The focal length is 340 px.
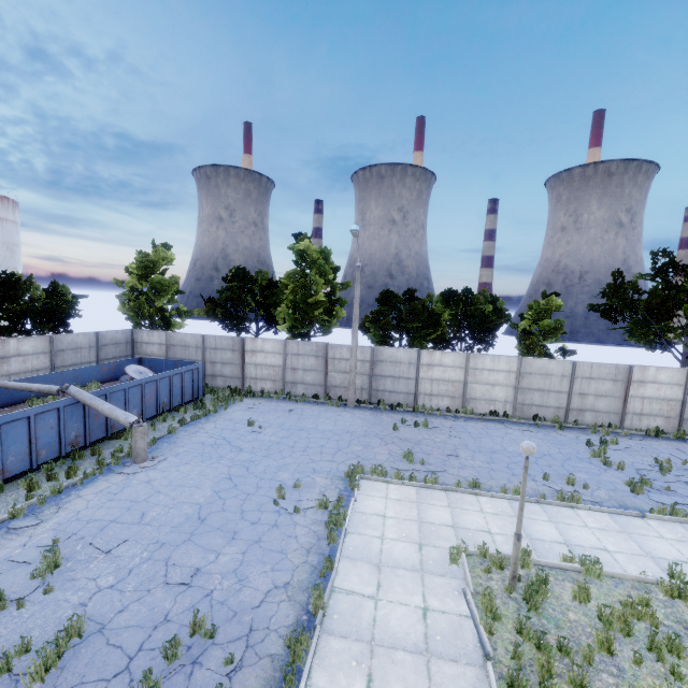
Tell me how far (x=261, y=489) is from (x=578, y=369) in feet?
60.7

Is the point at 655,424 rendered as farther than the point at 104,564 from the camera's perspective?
Yes

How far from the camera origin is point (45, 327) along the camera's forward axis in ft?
68.7

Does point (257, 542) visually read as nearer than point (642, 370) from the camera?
Yes

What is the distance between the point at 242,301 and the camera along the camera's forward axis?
26328 millimetres

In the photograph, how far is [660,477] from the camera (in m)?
13.8

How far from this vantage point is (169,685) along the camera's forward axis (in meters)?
5.48

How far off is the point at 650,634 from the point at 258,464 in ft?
37.0

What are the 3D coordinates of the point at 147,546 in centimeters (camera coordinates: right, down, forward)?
(-487, 503, 855)

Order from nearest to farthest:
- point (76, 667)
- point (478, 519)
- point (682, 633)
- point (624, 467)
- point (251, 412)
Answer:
point (76, 667) → point (682, 633) → point (478, 519) → point (624, 467) → point (251, 412)

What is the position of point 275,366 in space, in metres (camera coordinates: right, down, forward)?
(-4.57, 1.48, 23.03)

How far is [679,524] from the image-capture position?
10.7 metres

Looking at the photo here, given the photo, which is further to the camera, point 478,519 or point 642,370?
point 642,370

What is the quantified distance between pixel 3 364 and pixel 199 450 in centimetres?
1152

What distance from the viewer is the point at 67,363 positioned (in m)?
19.9

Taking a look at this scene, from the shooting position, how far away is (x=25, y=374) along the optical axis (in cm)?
1775

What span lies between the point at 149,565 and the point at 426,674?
6261 millimetres

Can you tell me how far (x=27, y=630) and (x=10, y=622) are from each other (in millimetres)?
426

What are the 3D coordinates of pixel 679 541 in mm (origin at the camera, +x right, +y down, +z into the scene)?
(9628, 5654, 9859)

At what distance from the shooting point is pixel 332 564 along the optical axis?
805 centimetres

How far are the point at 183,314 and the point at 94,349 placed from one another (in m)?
6.50

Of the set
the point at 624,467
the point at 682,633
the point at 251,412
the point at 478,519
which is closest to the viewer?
the point at 682,633

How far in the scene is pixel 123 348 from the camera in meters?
23.9
